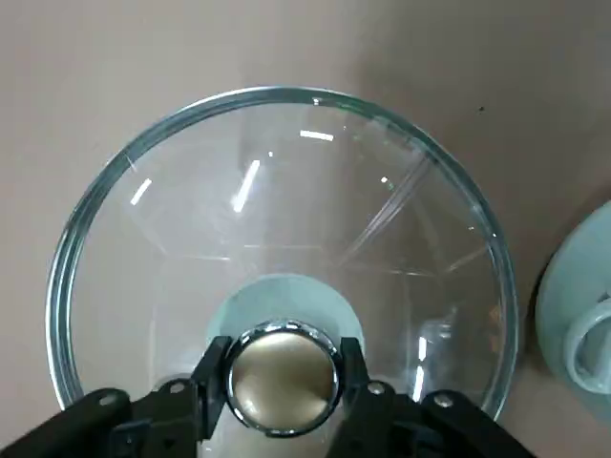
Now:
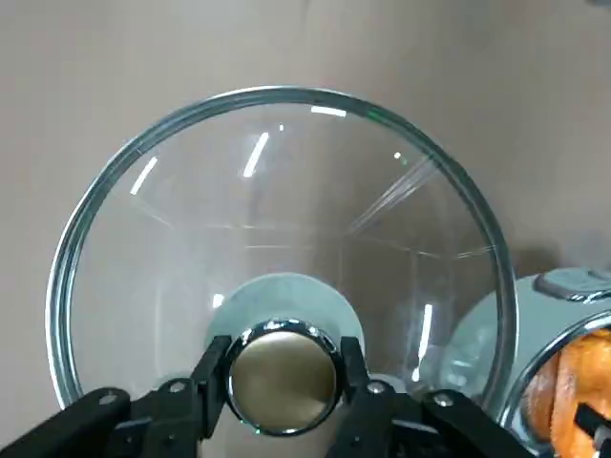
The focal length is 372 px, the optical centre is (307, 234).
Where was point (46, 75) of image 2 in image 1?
out of view
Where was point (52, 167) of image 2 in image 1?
[87, 44]
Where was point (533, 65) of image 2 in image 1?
out of view
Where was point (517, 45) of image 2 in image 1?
out of view
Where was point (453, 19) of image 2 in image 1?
out of view
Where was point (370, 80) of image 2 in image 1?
out of view
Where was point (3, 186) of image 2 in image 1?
[36, 72]
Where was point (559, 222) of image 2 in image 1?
out of view
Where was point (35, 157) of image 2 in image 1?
[66, 32]
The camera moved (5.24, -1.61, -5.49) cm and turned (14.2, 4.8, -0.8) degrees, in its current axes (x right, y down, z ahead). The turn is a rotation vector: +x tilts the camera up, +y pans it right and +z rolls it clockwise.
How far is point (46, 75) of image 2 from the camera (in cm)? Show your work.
Same point in image 1: out of view, so can't triangulate
Depth ~ 38.6 cm
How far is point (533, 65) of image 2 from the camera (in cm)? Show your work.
Same point in image 1: out of view, so can't triangulate
Depth ~ 39.7 cm
